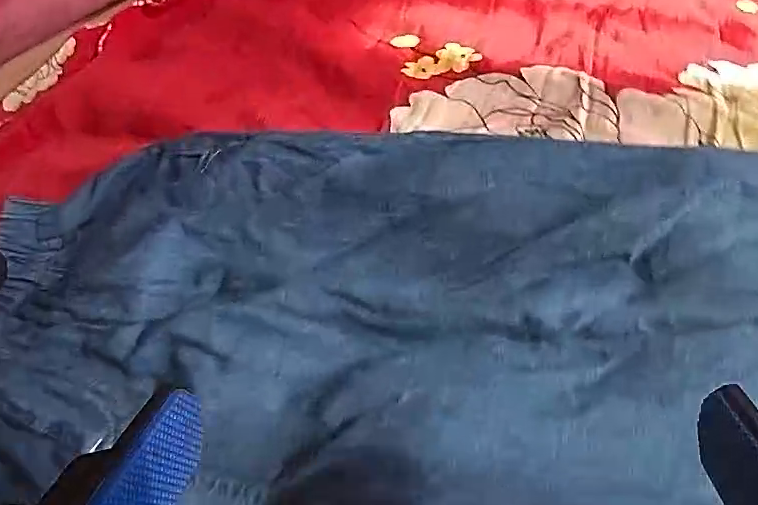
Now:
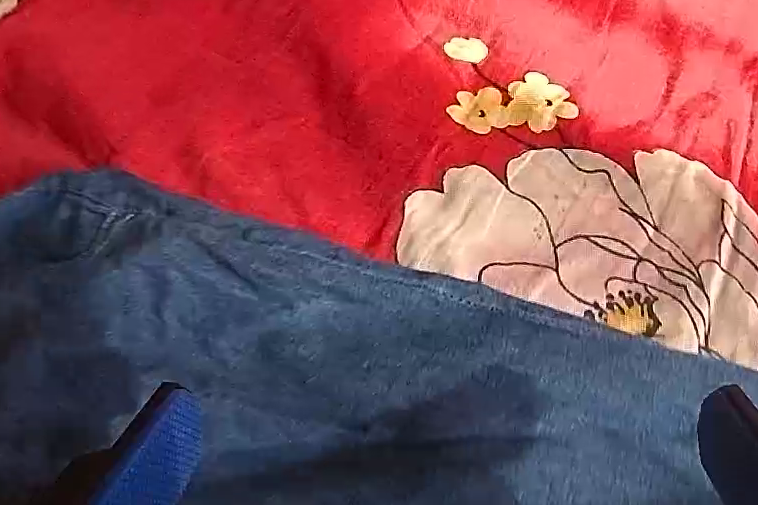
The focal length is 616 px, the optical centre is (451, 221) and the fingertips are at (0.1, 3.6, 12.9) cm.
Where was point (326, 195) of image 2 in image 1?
[339, 118]
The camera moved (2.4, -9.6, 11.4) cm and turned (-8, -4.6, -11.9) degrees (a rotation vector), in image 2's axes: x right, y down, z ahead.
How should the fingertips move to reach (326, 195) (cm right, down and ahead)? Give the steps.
Same point in image 1: (339, 118)
Lens distortion: small
With the camera's turn undone = (339, 118) rotated by (8, 4.6, 11.9) degrees = (419, 12)
Disparity in y = 12 - 195 = -183 px
Pixels from centre = 12 - 221 = -209 px
Depth = (focal length * move down - pixels from centre * move ahead) / disparity = (616 * (-9.6) - (-209) * 11.4) / (-183) = (-5913.6 - (-2382.6)) / (-183) = -3531 / (-183) = 19.3 cm
Right of the camera = (x - centre x) * depth / focal length = (326 - 451) * 19.3 / 616 = -3.9 cm
Down from the camera = (y - centre y) * depth / focal length = (195 - 221) * 19.3 / 616 = -0.8 cm
Offset = (right, down, depth) - fingertips = (-3.9, -0.8, 19.3) - (0.1, 3.6, 12.9) = (-4.0, -4.4, 6.4) cm
Between the fingers? no
